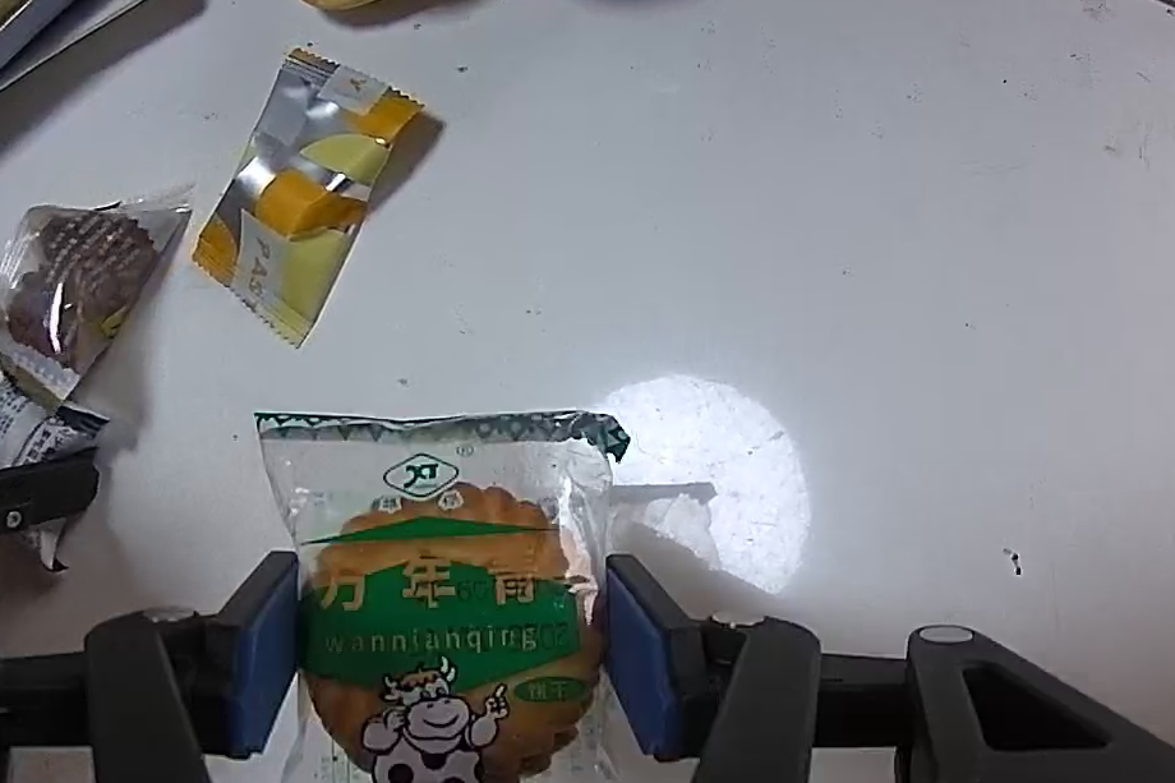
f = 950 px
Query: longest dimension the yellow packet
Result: 0.075 m
